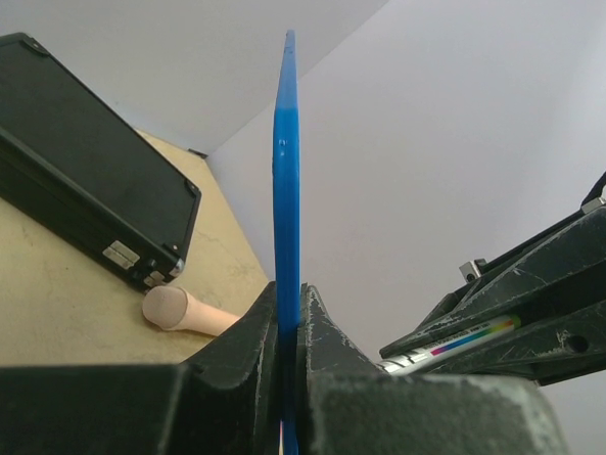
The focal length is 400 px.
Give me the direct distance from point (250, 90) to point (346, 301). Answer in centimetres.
47.0 cm.
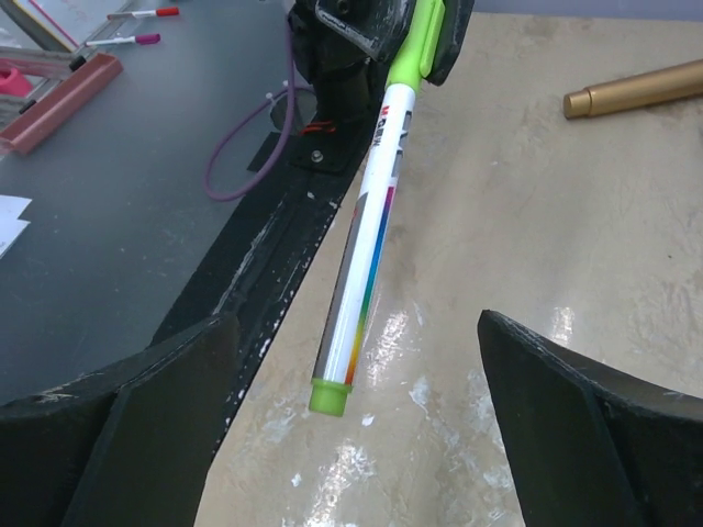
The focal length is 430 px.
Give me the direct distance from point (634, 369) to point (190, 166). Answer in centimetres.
50.7 cm.
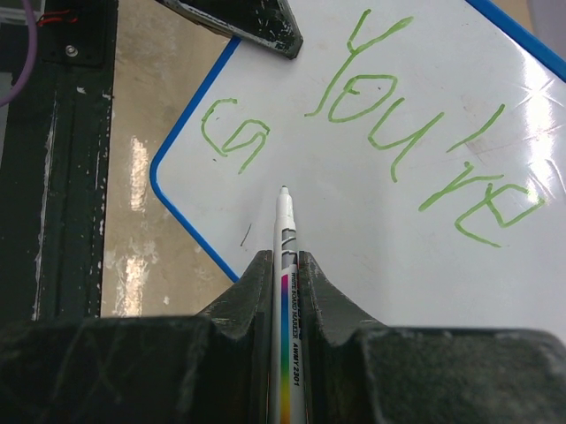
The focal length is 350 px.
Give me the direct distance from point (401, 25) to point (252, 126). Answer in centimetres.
9.8 cm.
